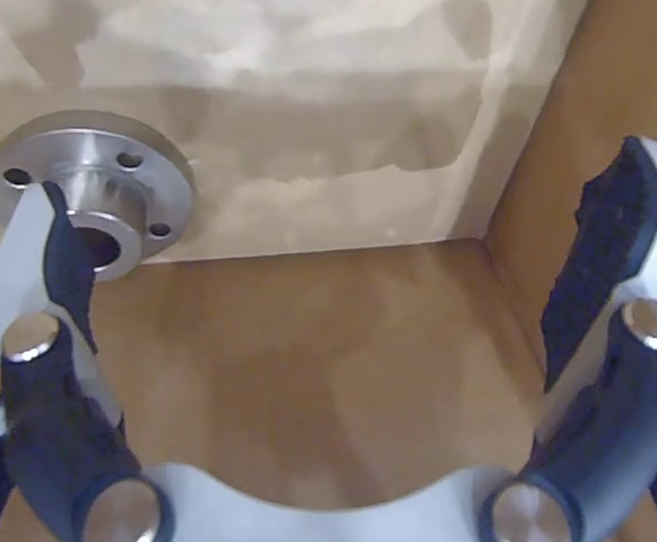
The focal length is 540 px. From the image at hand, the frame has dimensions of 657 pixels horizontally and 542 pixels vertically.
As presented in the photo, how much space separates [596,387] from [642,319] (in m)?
0.012

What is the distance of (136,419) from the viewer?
0.164 m

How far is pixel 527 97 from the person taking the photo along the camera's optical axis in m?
0.153

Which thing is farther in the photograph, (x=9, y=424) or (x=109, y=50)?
(x=109, y=50)

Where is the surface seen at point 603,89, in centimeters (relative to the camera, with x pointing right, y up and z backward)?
(7.4, 4.8, -13.6)

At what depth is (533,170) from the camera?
169mm

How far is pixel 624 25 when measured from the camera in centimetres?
12.4

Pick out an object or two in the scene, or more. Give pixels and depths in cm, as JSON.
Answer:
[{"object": "flange", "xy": [89, 177], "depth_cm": 14.5}]

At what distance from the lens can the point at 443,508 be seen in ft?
0.209

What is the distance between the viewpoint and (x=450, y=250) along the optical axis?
203 millimetres

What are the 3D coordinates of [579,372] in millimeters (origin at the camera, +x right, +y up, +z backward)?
(36, -15, -81)

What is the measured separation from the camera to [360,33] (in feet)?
0.416

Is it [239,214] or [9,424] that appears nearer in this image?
[9,424]

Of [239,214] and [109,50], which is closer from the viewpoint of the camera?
[109,50]

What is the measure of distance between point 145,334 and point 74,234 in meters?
0.075

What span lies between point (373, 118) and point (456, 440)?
9.6 centimetres

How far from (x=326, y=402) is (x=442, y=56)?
0.345 feet

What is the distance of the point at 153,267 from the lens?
191 millimetres
